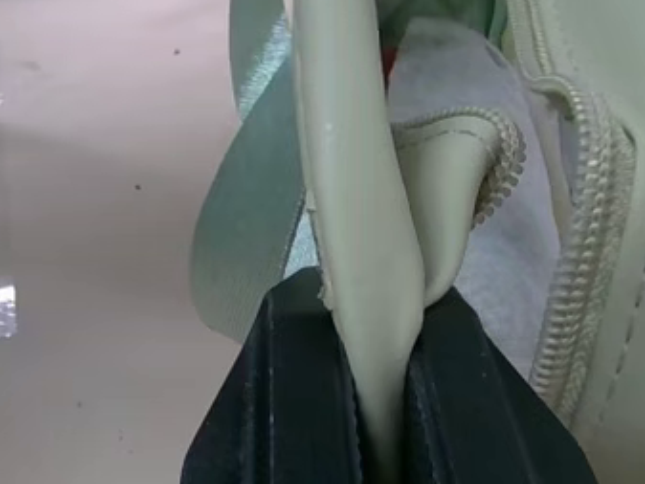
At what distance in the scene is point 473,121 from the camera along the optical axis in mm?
90

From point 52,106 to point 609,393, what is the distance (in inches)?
11.74

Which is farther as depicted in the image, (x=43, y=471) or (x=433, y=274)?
(x=43, y=471)

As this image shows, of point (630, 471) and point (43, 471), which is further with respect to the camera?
point (43, 471)

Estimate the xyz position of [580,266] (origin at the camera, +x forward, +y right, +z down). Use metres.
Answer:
(0.081, 0.027, 0.003)

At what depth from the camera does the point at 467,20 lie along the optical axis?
14.7cm

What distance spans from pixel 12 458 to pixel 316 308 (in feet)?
0.59

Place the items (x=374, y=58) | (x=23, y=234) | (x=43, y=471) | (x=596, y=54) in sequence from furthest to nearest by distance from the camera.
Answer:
(x=23, y=234) > (x=43, y=471) > (x=596, y=54) > (x=374, y=58)

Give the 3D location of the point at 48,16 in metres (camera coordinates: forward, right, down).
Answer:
(0.374, -0.139, -0.115)

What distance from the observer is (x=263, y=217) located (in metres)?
0.11

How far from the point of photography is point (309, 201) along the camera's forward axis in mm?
77

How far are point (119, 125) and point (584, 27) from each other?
239 millimetres

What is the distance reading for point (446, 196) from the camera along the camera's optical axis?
0.08 m

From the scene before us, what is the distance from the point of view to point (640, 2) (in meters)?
0.12

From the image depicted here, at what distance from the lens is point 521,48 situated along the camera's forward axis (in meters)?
0.12

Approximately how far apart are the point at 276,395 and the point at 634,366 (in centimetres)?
4.1

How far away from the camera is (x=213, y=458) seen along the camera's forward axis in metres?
0.06

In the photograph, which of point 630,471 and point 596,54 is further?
point 596,54

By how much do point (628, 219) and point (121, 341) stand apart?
19.7 centimetres

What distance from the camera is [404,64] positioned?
0.13m

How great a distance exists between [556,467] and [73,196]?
0.853 ft

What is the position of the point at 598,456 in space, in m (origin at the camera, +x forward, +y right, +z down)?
(0.085, 0.030, 0.023)

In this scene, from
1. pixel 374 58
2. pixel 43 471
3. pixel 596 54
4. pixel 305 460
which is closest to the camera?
pixel 305 460
